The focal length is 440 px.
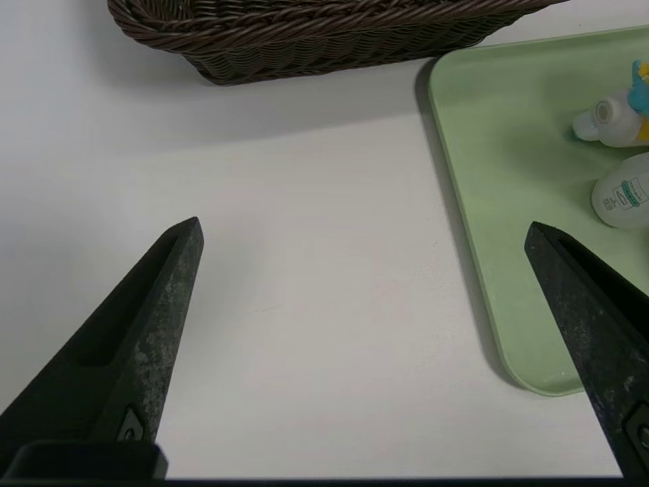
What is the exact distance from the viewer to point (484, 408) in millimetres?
292

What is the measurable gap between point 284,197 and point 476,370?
18.3cm

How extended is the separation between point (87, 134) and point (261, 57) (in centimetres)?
14.7

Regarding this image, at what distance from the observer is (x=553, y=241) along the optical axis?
111 millimetres

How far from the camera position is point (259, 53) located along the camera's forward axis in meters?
0.286

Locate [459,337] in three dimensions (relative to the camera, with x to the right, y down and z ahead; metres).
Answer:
(0.094, 0.065, 0.303)

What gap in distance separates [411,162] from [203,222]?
0.162m

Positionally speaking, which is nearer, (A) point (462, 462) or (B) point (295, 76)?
(A) point (462, 462)

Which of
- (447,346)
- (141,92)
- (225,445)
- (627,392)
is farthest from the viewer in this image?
(141,92)

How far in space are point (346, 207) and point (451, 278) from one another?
0.301 feet

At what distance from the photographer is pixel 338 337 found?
30.0cm

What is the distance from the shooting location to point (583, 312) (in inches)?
3.75

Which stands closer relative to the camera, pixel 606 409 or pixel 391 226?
pixel 606 409

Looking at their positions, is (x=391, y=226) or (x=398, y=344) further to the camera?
(x=391, y=226)

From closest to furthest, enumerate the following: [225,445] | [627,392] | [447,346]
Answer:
[627,392], [225,445], [447,346]

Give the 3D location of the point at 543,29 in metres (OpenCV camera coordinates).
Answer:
(0.189, -0.184, 0.372)

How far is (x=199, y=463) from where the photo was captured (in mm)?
276

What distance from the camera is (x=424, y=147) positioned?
339 millimetres

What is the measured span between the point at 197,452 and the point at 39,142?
25.2 cm

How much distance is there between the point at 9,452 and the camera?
0.199 feet

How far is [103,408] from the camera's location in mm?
66

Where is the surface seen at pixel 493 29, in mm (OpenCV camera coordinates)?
(124, -158, 319)

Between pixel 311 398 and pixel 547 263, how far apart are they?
212 mm
